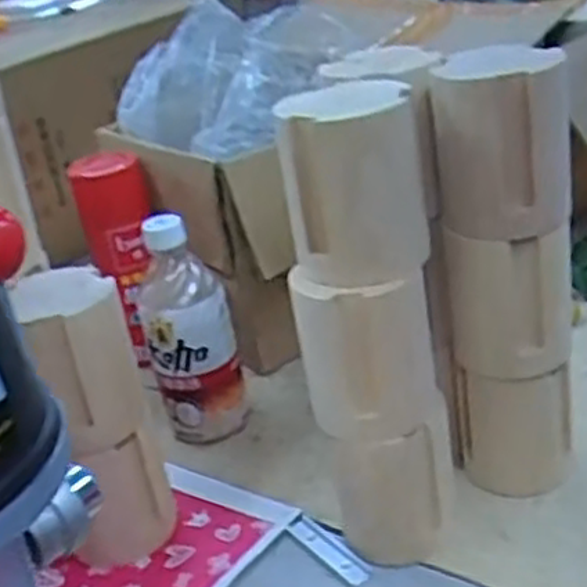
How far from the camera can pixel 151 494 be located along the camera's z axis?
0.642 m

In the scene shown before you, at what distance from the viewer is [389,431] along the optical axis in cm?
55.1

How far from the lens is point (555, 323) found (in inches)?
22.75

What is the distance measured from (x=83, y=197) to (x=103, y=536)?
1.023 ft

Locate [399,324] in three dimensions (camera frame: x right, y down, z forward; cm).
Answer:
(6.1, 1.8, 52.5)

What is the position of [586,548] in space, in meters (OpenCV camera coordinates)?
(0.190, 0.166, 0.580)

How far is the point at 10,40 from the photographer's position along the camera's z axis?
4.214 feet

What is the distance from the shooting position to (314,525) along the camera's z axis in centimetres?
64.2

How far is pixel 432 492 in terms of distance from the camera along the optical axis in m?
0.574

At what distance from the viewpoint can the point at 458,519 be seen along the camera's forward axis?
619 mm

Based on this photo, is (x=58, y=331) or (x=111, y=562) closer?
(x=58, y=331)

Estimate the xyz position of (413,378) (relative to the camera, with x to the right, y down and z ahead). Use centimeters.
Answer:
(7.2, 5.1, 54.6)

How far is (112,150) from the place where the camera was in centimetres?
84.8

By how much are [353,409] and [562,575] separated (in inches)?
6.75

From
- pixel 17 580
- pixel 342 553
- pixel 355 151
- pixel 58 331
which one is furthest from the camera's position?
pixel 342 553

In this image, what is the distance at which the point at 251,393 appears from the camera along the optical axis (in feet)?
2.650

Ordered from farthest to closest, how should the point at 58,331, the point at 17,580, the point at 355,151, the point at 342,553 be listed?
1. the point at 342,553
2. the point at 58,331
3. the point at 355,151
4. the point at 17,580

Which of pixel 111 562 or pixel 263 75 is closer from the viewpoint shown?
pixel 111 562

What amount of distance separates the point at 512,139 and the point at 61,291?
0.298 metres

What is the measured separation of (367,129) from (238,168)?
0.796 feet

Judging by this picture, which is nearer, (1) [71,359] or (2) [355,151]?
(2) [355,151]

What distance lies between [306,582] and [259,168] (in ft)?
0.996

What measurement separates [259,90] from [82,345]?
349 millimetres
